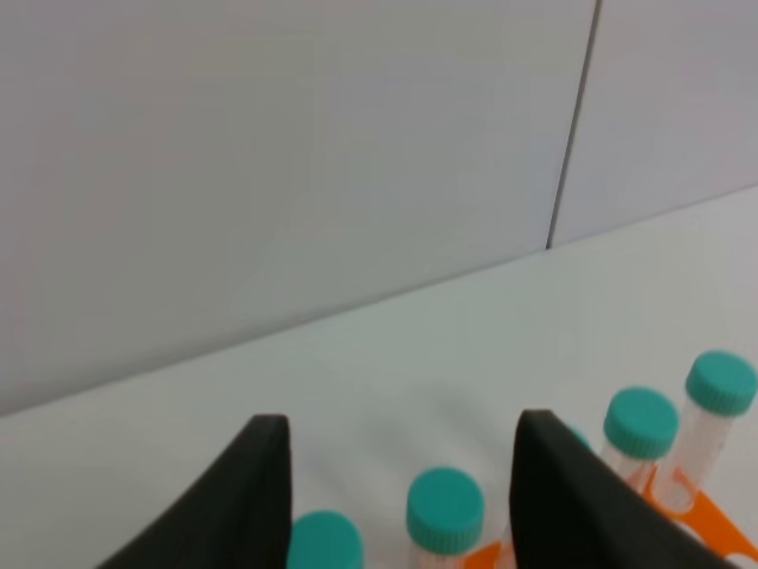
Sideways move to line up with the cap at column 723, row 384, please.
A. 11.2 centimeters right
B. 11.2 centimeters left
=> A
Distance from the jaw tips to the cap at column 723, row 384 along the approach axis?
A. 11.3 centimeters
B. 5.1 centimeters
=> A
